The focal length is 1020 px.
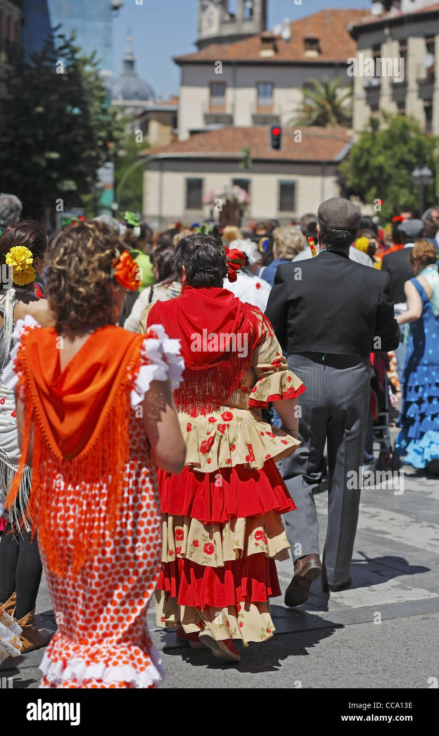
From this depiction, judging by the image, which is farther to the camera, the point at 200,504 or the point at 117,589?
the point at 200,504

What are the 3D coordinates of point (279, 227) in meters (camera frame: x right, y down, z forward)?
(0.55, -1.29, 9.39)

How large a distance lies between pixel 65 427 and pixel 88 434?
0.07m

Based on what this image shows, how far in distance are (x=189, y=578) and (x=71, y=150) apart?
88.3ft

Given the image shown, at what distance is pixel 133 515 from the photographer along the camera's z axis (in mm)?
3105

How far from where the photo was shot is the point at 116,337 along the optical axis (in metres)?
3.04

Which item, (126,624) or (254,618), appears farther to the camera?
(254,618)

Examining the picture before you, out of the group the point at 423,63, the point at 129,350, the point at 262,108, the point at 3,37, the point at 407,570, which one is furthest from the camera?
the point at 262,108

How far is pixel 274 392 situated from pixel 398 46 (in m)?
60.5

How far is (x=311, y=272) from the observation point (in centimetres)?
557

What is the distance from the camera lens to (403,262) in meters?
10.3

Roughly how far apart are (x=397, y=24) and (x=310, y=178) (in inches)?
466

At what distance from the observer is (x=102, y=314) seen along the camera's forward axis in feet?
10.0

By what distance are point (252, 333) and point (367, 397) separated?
51.8 inches

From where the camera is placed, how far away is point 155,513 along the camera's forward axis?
3.14 metres

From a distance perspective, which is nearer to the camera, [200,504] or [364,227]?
[200,504]

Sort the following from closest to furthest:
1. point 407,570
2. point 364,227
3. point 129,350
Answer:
point 129,350
point 407,570
point 364,227

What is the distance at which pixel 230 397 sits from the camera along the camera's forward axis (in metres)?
4.67

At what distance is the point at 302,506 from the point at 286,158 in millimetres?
64074

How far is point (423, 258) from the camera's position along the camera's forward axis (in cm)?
868

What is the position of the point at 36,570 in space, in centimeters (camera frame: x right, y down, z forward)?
(-85, 94, 475)

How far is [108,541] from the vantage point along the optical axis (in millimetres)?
3066

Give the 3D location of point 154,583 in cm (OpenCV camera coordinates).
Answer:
(-20, 67, 318)
